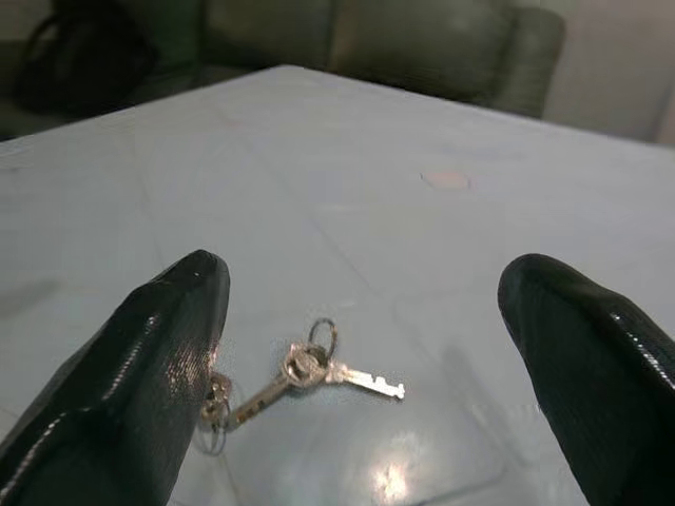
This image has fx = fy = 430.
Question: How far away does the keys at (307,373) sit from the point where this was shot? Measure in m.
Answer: Approx. 0.187 meters.

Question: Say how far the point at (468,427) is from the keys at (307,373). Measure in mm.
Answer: Approx. 71 millimeters.

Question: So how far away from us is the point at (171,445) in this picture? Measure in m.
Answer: Approx. 0.071 meters.

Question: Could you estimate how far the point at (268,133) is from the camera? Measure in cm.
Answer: Approx. 47.4 centimeters.

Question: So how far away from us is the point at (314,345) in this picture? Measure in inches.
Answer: Approx. 8.0 inches.

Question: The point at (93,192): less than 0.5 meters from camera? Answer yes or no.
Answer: Yes.

